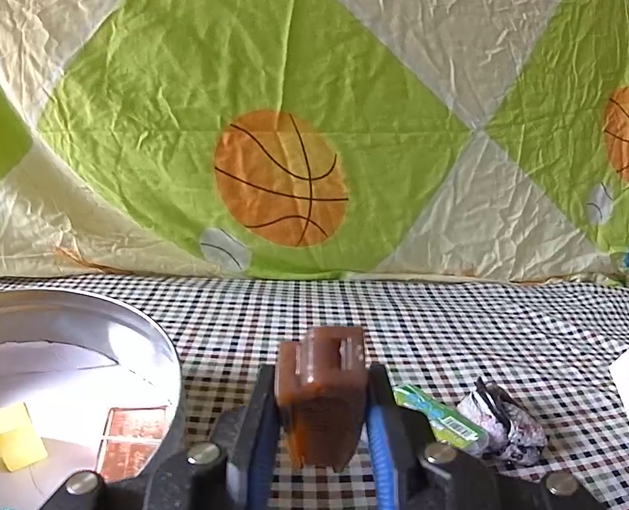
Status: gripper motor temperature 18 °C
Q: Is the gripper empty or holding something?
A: It is holding a brown object between its fingers.
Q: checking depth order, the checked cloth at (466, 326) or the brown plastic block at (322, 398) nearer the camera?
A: brown plastic block
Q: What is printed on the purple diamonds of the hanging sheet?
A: The diamonds are green and white, not purple.
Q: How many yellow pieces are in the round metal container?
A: One
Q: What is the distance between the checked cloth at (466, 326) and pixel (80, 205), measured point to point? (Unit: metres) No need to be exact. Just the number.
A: 0.48
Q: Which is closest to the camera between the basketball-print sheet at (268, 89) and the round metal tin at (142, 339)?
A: round metal tin
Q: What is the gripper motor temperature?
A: 18 °C
